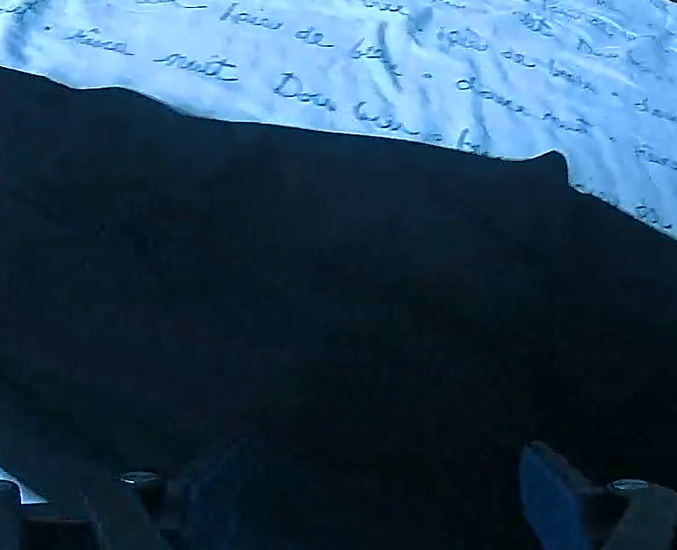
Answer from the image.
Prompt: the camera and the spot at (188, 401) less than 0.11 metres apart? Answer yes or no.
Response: No.

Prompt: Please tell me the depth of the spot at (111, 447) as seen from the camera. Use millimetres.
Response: Looks like 194 millimetres.

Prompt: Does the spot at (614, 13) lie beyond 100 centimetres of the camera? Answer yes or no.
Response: No.

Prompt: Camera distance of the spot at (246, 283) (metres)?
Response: The camera is 0.247 metres from the spot at (246, 283).

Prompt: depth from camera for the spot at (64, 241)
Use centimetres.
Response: 24.3 centimetres from the camera.

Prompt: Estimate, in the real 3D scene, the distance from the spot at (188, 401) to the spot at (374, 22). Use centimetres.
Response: About 31.5 centimetres.

